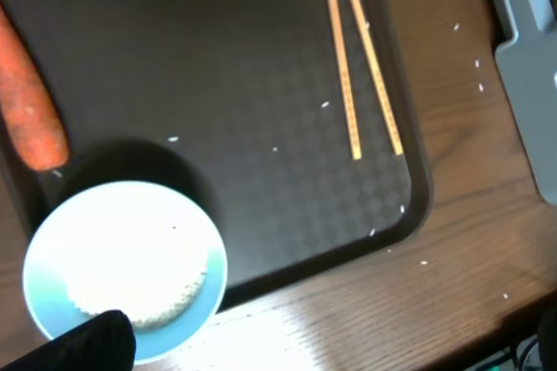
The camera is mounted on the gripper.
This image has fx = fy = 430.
Is it true that the carrot is anywhere but the right half of the image? Answer in JSON. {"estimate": "yes"}
If the robot's rightward approach in the camera view was meant to end in line with the carrot, which error did it make, overshot or stopped short? Answer in JSON. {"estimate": "overshot"}
